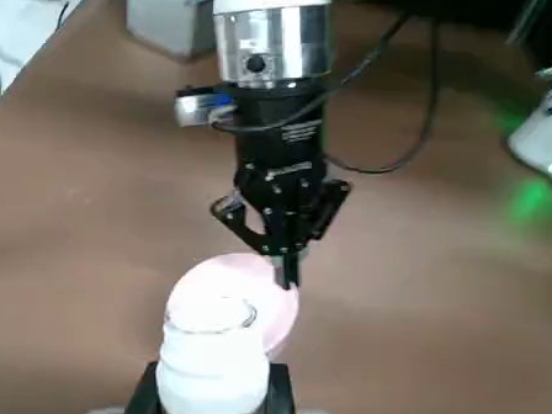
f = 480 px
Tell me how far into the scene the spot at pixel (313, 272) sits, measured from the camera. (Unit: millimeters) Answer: approx. 627 mm
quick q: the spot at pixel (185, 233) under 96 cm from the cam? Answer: yes
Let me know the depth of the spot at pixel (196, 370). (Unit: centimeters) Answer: approx. 11.8 cm
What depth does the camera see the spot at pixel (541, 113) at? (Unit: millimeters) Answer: approx. 934 mm
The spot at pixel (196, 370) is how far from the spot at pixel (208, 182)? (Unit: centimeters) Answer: approx. 60.2 cm
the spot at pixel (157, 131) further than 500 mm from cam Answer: yes
